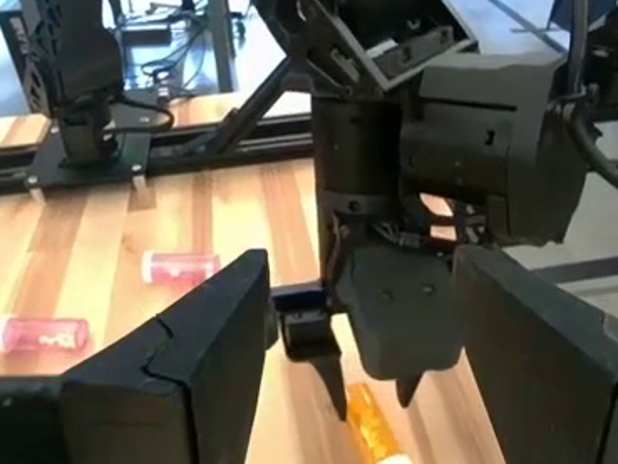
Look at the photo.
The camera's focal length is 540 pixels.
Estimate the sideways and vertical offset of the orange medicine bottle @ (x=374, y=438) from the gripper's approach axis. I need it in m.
Right by 0.030 m; down by 0.219 m

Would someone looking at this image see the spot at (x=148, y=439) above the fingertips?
No

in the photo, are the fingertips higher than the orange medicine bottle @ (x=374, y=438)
Yes

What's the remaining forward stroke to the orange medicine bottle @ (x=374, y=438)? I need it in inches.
Around 6.7 in

